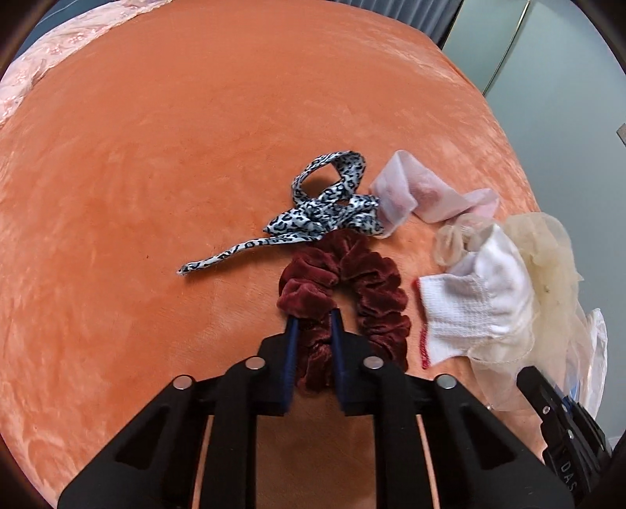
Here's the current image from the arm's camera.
What's the z-distance of point (487, 230) from the camera?

about 11.9 cm

What's the z-distance of point (426, 192) from the camera?

about 15.6 cm

What's the z-distance of point (235, 388) from the camera?

about 6.3 cm

